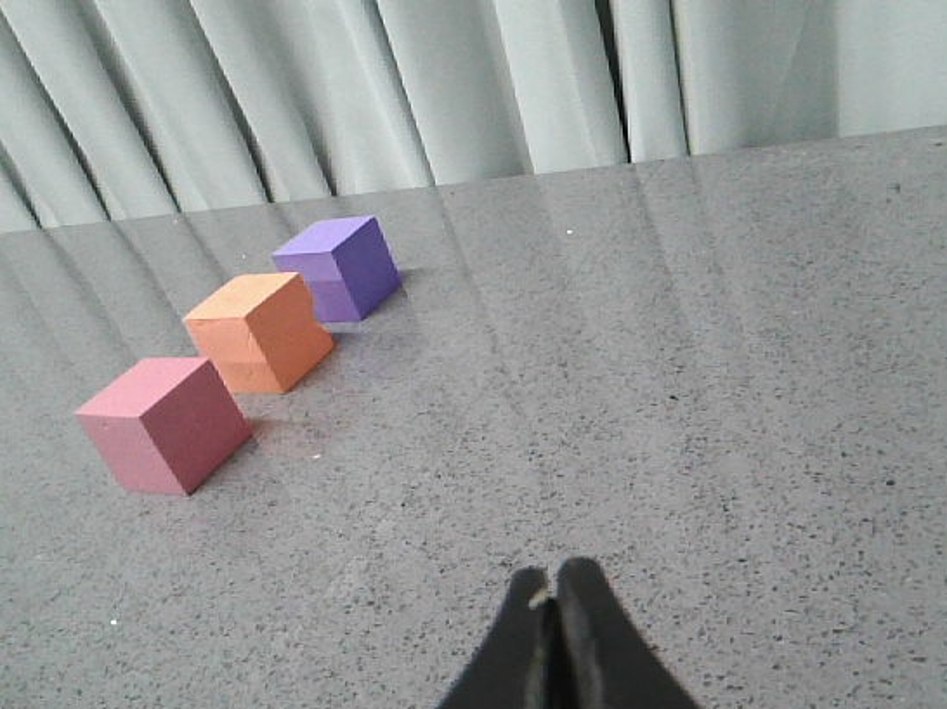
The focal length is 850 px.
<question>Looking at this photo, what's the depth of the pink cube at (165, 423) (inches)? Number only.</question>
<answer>19.0</answer>
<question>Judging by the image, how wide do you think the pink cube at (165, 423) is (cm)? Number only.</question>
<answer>8.0</answer>
